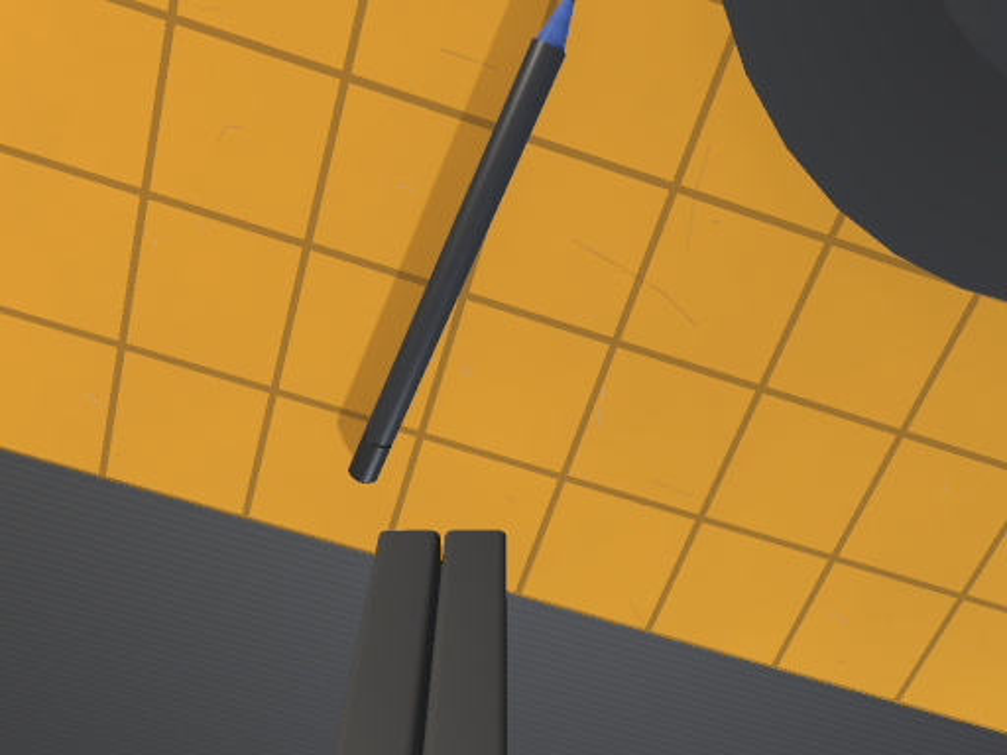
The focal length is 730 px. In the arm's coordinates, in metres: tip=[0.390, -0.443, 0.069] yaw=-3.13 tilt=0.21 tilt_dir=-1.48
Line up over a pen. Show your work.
Pen: at (465, 240)
Going straight down, the gripper lands at: (476, 366)
Offset right in the picture ≈ -0.002 m
Offset up in the picture ≈ 0.035 m
Picture right, in the arm's axes = (cos(yaw), sin(yaw)) = (cos(-3.13), sin(-3.13)) = (-1.000, -0.012)
Picture up, in the arm's axes = (-sin(yaw), cos(yaw)) = (0.012, -1.000)
Move = offset right × picture right + offset up × picture up = -0.002 × (-1.000, -0.012) + 0.035 × (0.012, -1.000) = (0.002, -0.035) m
New position = tip + move = (0.390, -0.443) + (0.002, -0.035) = (0.392, -0.478) m
Distance to move = √(0.002² + (-0.035)²) = 0.035 m
Lined up already (within 0.02 m)? 0.035 ≥ 0.02, so no
